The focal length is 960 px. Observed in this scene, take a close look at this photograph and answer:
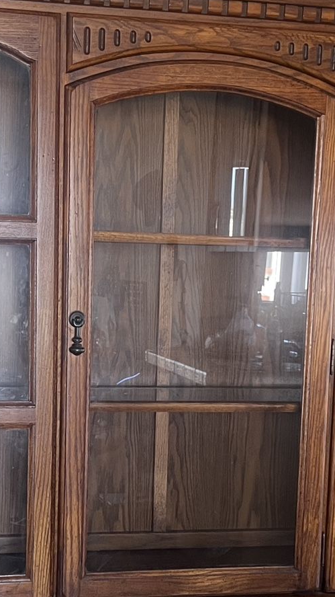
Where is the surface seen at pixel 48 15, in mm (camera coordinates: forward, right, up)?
(1807, -220, 518)

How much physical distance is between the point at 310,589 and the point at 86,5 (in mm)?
1240

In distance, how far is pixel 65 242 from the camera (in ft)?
6.00

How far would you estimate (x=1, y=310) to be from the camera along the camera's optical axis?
1825 mm

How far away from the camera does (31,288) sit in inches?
71.7

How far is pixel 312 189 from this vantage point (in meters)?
1.96

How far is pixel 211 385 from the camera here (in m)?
2.00

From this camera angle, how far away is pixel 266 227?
2.00 metres

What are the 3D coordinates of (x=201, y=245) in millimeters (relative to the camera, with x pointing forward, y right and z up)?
(1986, 69, 107)

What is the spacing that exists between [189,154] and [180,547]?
2.68 feet

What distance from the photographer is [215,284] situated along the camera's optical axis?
6.55 ft

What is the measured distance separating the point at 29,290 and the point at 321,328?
600 mm

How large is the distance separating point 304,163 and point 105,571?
0.91 metres

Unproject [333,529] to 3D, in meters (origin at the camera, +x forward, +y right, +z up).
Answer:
(1.96, 0.35, -0.48)

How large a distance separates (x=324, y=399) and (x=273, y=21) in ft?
2.48

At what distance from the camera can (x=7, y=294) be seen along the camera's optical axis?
1.82 metres

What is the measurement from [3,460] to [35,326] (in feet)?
0.88

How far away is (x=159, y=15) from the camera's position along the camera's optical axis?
1857 millimetres
